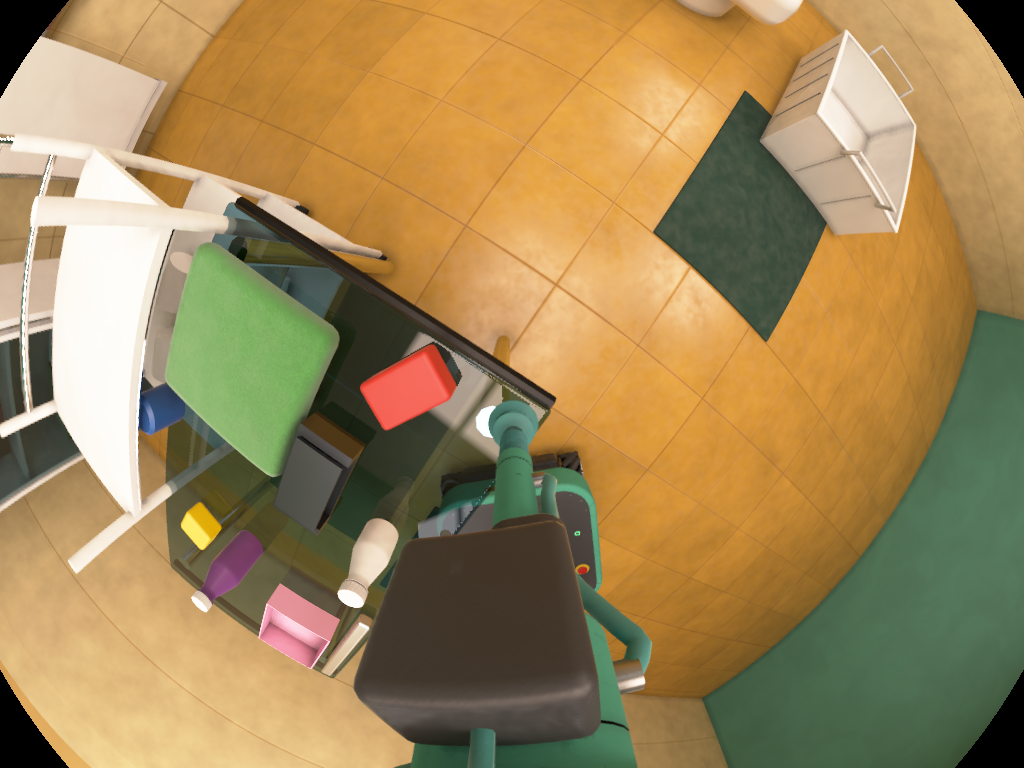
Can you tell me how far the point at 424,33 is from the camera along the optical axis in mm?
809

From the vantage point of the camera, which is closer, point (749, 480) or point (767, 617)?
point (749, 480)

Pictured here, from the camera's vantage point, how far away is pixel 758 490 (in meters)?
1.29

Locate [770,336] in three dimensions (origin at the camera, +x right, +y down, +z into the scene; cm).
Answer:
(100.6, -18.5, 111.2)

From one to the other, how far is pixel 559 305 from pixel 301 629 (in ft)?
3.74

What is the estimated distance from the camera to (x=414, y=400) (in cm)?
36.4

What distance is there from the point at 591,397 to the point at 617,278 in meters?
0.40

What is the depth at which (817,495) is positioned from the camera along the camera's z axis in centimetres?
132.7

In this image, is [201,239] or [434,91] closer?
[201,239]

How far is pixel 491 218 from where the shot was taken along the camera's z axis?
3.339 ft

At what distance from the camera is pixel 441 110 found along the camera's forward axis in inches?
35.87

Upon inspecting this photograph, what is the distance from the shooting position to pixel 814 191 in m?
0.89

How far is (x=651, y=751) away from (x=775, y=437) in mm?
2214

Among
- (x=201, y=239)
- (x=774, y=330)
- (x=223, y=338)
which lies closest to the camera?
(x=223, y=338)

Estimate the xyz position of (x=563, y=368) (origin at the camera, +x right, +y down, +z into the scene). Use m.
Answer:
(0.168, -0.051, 1.144)

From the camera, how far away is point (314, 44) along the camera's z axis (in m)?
0.78

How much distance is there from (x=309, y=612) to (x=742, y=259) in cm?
160.3

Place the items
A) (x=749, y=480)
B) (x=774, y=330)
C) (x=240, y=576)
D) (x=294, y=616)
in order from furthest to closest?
1. (x=749, y=480)
2. (x=774, y=330)
3. (x=294, y=616)
4. (x=240, y=576)

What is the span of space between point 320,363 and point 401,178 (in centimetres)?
89.9

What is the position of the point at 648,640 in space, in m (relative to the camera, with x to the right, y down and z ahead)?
(0.033, 0.061, 0.064)

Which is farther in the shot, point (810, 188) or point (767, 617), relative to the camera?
point (767, 617)

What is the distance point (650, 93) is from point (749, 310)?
2.857ft

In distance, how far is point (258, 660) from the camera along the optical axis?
0.88 meters
